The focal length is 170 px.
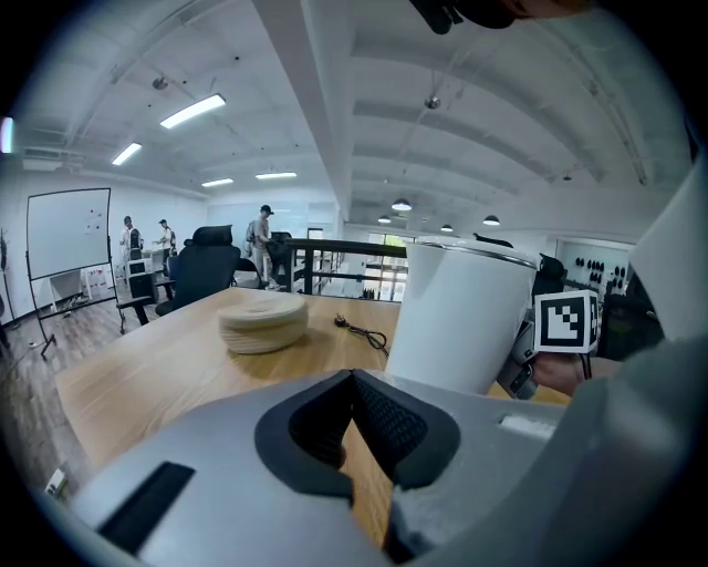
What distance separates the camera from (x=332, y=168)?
2262mm

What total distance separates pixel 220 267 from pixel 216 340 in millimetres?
882

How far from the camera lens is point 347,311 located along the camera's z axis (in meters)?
0.62

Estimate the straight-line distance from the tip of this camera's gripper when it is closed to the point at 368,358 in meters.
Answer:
0.28

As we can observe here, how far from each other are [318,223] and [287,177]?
1.78m

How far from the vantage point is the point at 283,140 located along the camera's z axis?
3.21 meters

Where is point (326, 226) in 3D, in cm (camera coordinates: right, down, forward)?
(-89.0, -187.4, 539.9)

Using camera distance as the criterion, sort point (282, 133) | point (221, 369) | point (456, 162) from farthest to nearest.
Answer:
point (456, 162) → point (282, 133) → point (221, 369)

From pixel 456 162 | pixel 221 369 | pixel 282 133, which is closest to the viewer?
pixel 221 369

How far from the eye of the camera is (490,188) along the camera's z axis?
3946 millimetres

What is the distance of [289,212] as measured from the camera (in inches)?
201.40

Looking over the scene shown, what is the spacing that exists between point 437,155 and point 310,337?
504.0 centimetres

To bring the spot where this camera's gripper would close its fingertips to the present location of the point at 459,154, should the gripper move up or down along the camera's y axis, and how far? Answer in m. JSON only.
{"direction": "up", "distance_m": 3.209}

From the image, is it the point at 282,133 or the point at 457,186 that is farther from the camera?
the point at 457,186

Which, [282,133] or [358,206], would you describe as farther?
[358,206]

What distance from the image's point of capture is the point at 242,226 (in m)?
4.95

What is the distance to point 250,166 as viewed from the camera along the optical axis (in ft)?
13.43

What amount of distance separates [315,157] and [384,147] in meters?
1.88

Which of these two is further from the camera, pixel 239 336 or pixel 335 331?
pixel 335 331

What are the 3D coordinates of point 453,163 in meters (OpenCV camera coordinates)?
(2.684, -3.207, 3.532)

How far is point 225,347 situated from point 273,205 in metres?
5.92

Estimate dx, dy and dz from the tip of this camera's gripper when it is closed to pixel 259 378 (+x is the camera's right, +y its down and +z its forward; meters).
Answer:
(-0.180, 0.122, 0.146)

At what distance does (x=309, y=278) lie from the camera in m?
1.18

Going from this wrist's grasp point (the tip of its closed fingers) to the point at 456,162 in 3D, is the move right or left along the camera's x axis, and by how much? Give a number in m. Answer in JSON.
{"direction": "right", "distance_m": 2.732}

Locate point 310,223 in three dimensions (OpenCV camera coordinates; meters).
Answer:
(-1.464, -2.008, 5.390)

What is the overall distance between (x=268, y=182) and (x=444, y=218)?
632.2 cm

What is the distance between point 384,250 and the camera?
1.15m
